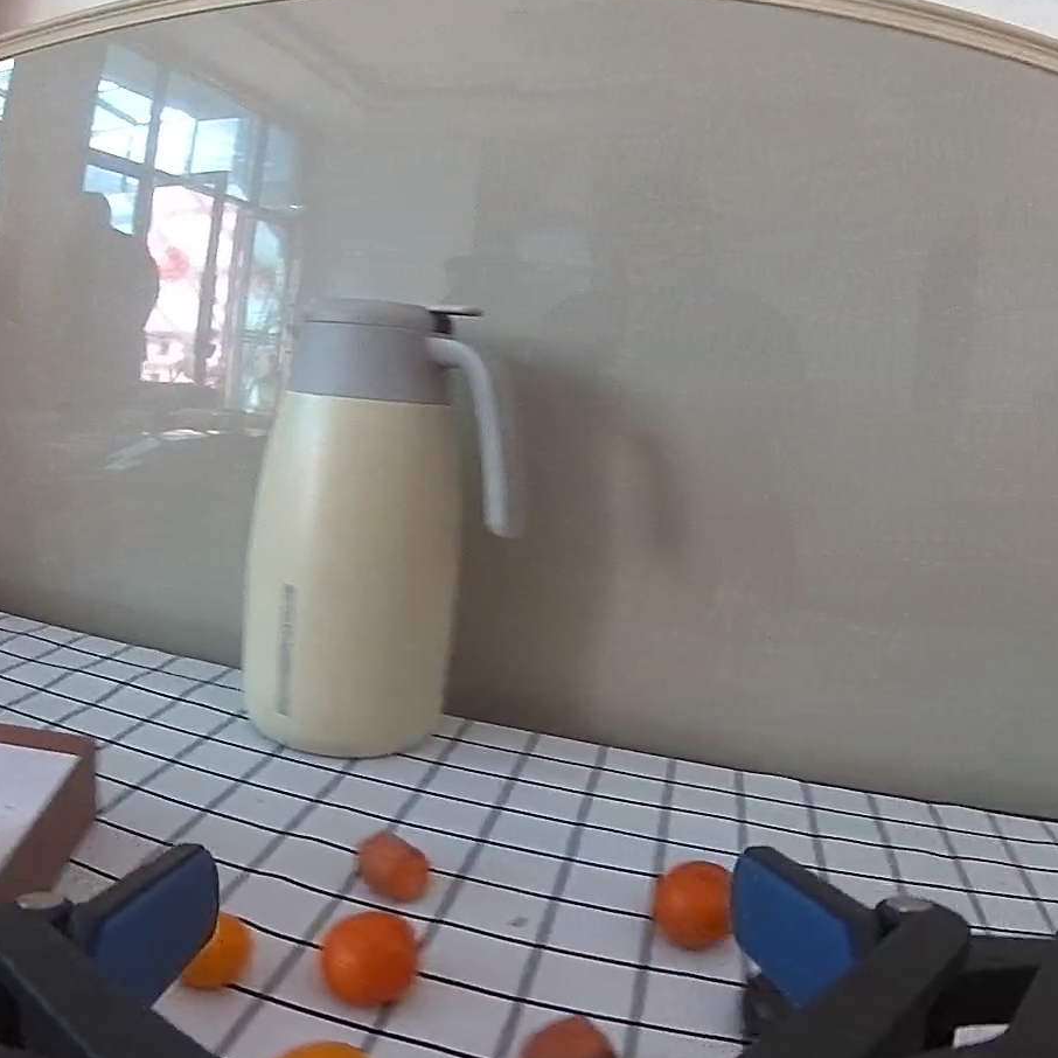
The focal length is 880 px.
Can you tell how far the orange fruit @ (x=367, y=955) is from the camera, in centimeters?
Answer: 32.0 centimeters.
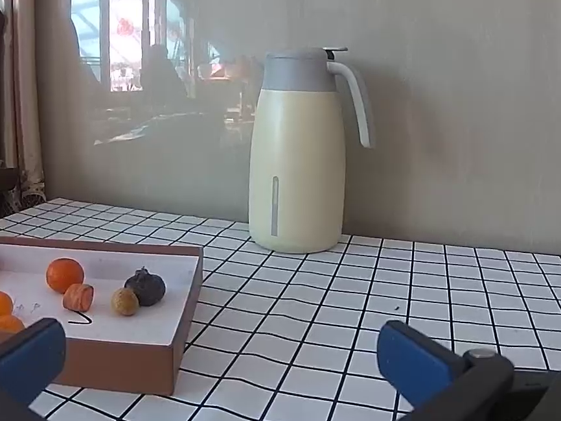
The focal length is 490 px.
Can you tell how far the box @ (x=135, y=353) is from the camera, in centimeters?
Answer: 35.3 centimeters.
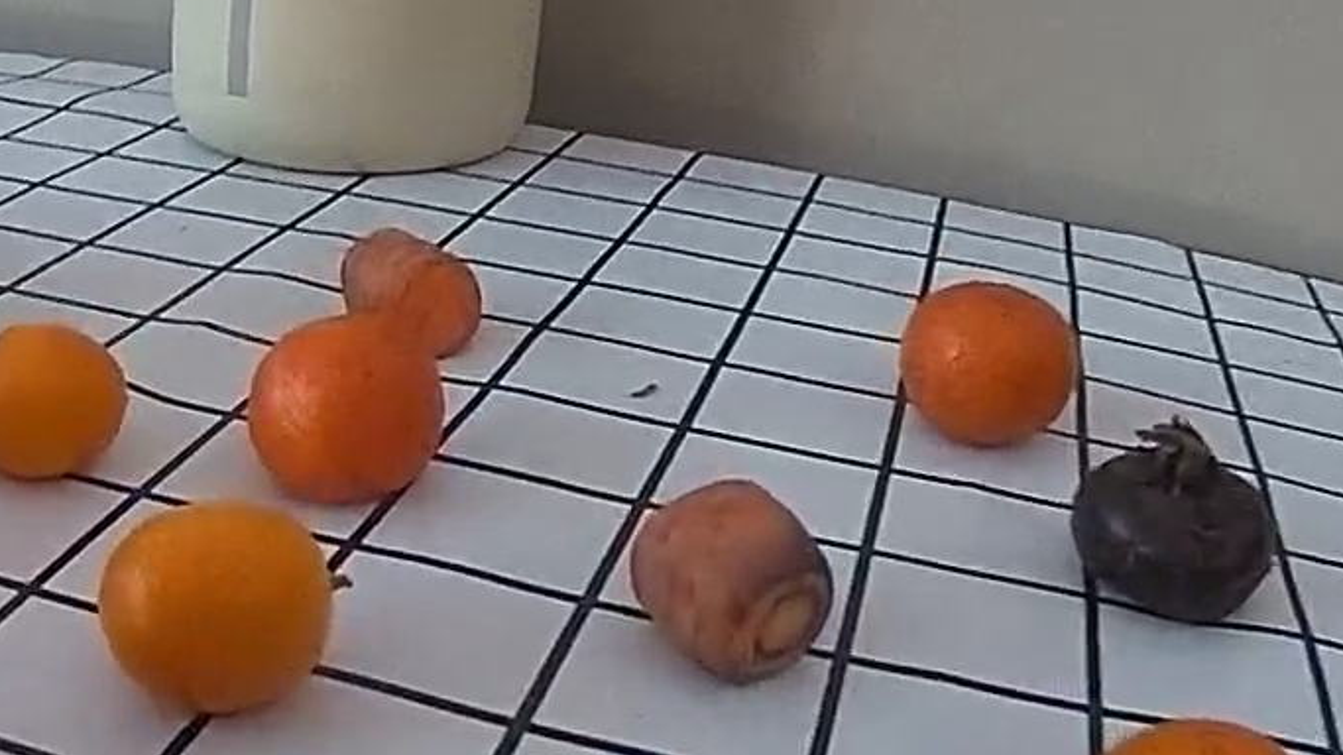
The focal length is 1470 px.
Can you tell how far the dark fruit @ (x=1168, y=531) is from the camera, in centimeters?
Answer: 28.8 centimeters.
